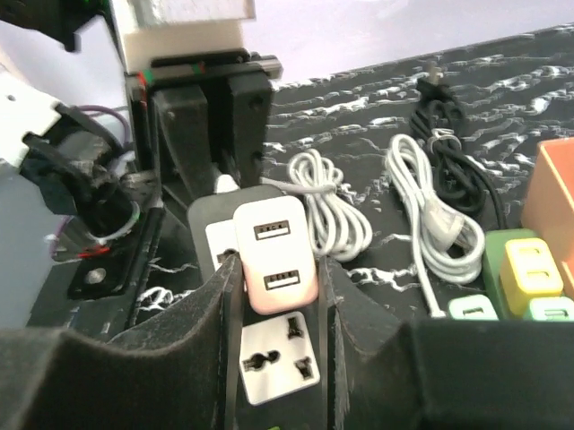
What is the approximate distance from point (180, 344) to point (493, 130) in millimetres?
475

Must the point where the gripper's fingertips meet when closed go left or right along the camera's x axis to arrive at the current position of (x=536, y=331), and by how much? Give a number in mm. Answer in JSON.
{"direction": "right", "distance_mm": 23}

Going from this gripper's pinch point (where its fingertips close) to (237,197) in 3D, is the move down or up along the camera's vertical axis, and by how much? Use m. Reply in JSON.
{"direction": "up", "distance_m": 0.028}

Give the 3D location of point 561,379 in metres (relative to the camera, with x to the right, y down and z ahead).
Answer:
(0.022, 0.013, 0.030)

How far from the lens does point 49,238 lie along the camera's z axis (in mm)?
509

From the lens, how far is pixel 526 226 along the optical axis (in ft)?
1.105

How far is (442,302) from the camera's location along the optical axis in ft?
1.062

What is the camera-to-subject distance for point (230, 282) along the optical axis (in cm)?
11.9

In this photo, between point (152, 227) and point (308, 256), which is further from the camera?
point (152, 227)

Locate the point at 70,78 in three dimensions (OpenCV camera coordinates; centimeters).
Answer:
(-37.9, -24.0, 69.6)

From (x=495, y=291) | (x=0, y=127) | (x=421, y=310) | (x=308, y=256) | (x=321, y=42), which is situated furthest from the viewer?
(x=321, y=42)

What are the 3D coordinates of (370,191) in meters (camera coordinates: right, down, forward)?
(0.093, -0.026, 0.429)

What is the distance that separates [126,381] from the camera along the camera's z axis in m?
0.051

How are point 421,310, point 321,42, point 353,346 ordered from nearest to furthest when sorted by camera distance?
point 353,346, point 421,310, point 321,42

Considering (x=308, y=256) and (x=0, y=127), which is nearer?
(x=308, y=256)

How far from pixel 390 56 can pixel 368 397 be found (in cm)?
65.0

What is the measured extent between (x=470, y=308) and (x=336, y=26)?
0.505m

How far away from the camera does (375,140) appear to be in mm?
486

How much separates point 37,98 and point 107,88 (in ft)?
1.200

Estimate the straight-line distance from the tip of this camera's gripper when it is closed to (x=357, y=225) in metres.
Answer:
0.240

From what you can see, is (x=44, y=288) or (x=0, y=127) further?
(x=44, y=288)

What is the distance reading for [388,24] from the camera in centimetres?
59.2

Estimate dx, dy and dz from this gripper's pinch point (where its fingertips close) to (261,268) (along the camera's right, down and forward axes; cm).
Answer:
(-0.8, -0.1, -1.6)

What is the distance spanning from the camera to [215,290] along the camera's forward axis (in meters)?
0.106

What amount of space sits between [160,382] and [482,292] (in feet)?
1.046

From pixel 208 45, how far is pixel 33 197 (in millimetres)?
520

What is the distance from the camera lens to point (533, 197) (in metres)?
0.315
